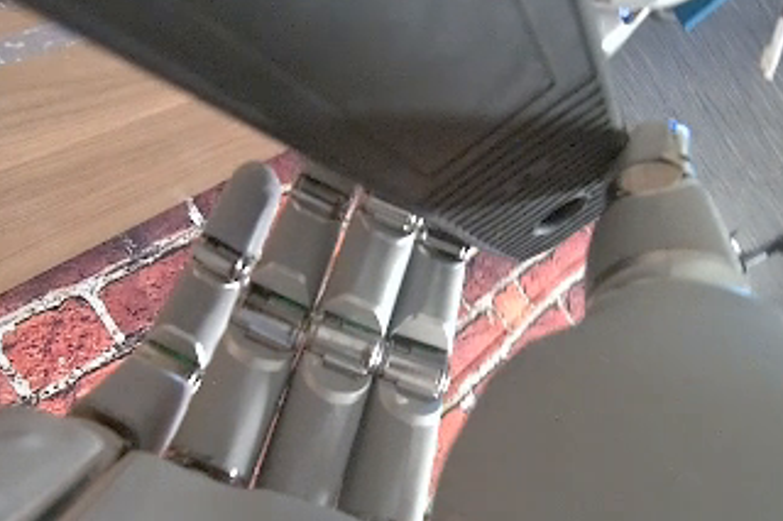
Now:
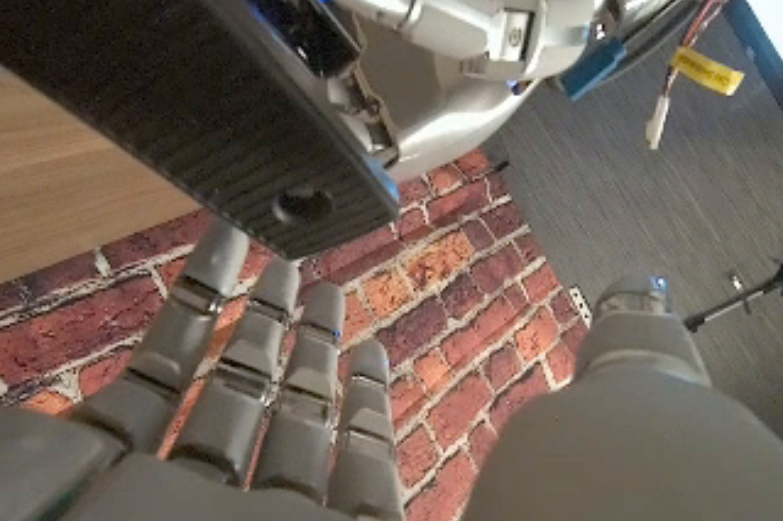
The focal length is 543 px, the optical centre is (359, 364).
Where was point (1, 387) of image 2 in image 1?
[119, 336]
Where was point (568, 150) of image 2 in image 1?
[643, 61]
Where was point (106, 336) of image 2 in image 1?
hidden
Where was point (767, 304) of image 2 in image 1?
out of view
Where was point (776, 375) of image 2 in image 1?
out of view
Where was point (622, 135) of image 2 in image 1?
[705, 39]
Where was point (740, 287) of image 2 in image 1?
out of view
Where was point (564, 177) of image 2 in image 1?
[637, 91]
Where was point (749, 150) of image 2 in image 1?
out of view
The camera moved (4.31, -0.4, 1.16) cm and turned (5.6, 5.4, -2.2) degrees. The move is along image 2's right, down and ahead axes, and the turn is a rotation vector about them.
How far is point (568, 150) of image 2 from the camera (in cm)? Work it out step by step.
Same point in image 1: (643, 61)
Lens distortion: small, but non-square pixels can throw off triangulation
Estimated depth ≈ 191.1 cm
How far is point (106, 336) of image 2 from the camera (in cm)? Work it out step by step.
Same point in image 1: hidden, so can't triangulate
Estimated depth ≈ 58.1 cm
